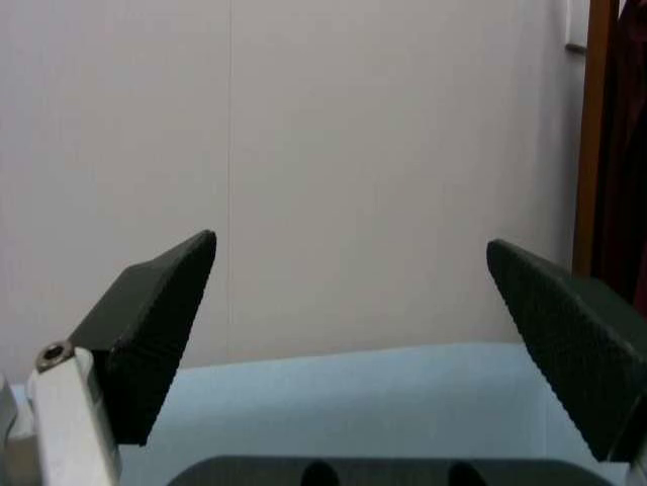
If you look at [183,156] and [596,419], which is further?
[183,156]

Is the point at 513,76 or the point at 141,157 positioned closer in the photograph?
the point at 141,157

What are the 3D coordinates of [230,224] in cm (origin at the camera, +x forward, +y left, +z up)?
(58.1, 15.8, 2.8)

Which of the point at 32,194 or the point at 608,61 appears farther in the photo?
the point at 608,61

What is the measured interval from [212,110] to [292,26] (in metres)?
0.181

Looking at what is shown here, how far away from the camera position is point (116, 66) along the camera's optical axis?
1.651ft

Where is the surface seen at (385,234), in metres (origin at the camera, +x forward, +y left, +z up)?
(0.668, -0.134, 0.017)

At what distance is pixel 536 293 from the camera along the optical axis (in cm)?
10.3

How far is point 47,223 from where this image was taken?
1.621ft

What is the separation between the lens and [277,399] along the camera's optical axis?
53.2cm

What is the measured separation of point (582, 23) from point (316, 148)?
0.704 m

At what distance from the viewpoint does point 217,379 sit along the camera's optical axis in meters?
0.531

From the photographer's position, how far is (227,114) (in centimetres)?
56.3

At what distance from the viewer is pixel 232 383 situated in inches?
20.89

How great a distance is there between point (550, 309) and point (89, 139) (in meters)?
0.603

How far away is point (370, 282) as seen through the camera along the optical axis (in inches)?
26.36

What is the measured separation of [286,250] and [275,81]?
22.8 cm
